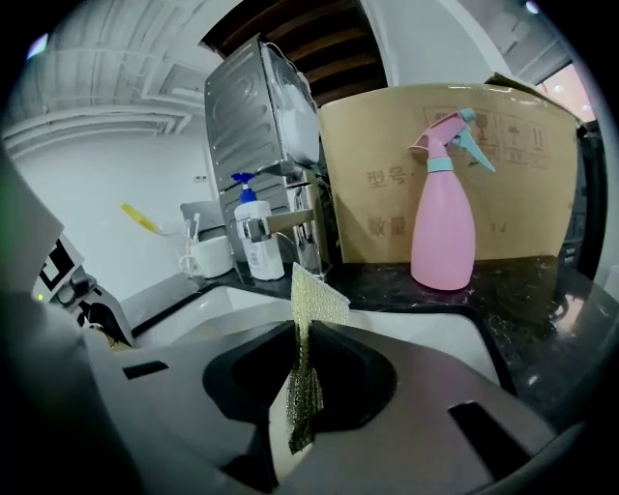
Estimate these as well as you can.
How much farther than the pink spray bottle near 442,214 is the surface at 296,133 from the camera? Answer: around 39.4 cm
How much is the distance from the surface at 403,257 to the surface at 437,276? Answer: around 8.6 cm
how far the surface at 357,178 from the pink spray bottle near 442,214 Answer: around 13.2 cm
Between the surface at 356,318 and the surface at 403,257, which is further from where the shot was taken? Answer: the surface at 403,257
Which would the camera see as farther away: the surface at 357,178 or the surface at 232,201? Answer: the surface at 232,201
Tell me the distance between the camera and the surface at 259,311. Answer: around 20.9 cm
